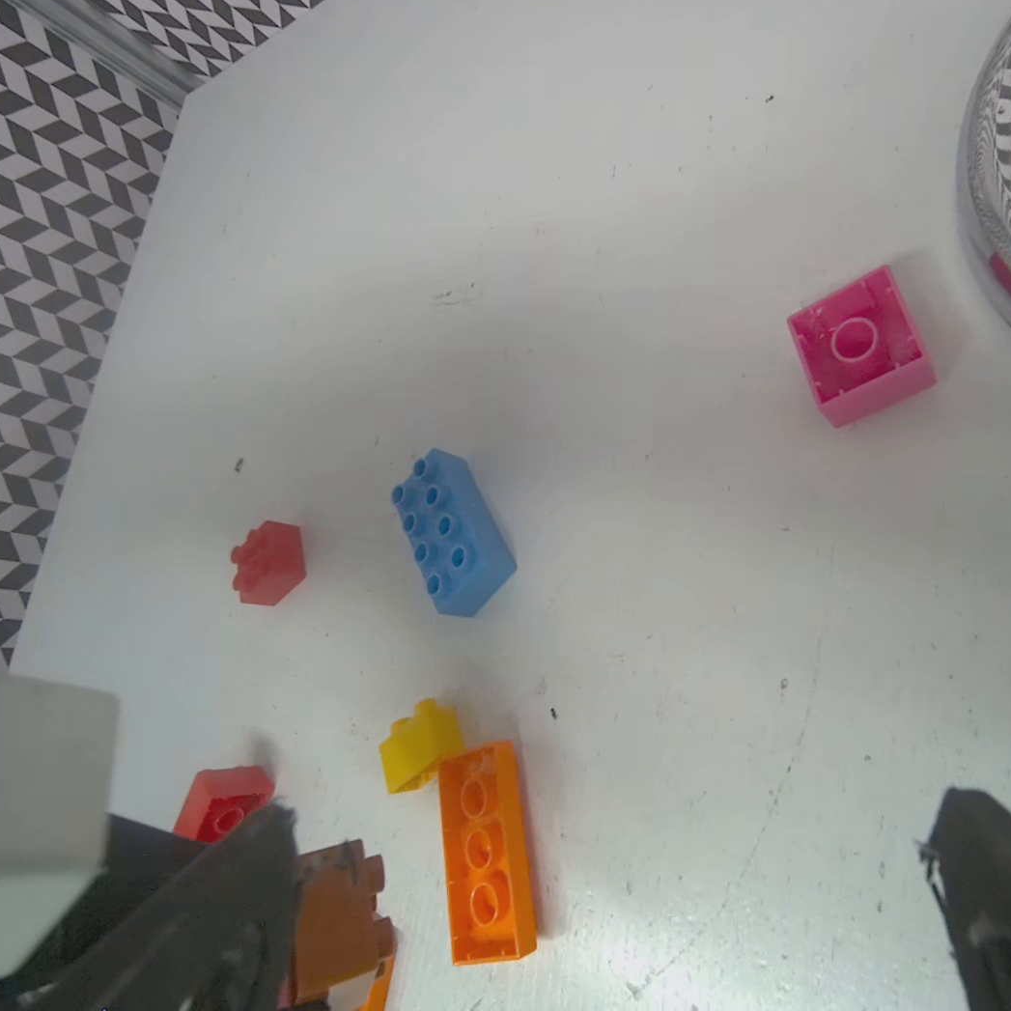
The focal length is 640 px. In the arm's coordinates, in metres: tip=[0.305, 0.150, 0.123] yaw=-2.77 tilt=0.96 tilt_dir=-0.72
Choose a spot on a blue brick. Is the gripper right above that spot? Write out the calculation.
Blue brick: pixel (455, 538)
Going straight down, the gripper lands at: (811, 777)
Offset right in the picture ≈ -0.127 m
Offset up in the picture ≈ 0.077 m
Picture right, in the arm's axes = (cos(yaw), sin(yaw)) = (cos(-2.77), sin(-2.77)) = (-0.932, -0.363)
Picture up, in the arm's axes = (-sin(yaw), cos(yaw)) = (0.363, -0.932)
Move = offset right × picture right + offset up × picture up = -0.127 × (-0.932, -0.363) + 0.077 × (0.363, -0.932) = (0.146, -0.026) m
Goal = tip + move = (0.305, 0.150) + (0.146, -0.026) = (0.451, 0.124) m
Length of the move = √(0.146² + (-0.026)²) = 0.148 m
Lined up (within 0.02 m)? 0.148 ≥ 0.02, so no
